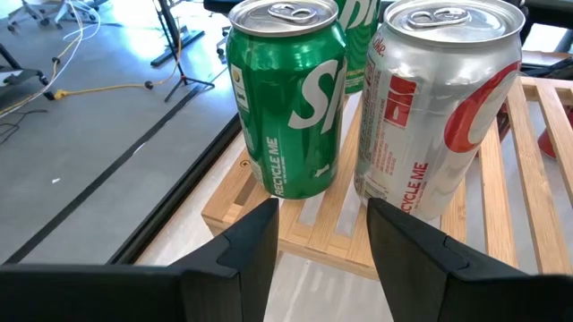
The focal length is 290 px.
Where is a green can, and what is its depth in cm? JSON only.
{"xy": [286, 94], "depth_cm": 14.2}
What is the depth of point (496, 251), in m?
0.176
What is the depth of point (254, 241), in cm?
7.2
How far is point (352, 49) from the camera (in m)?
0.255
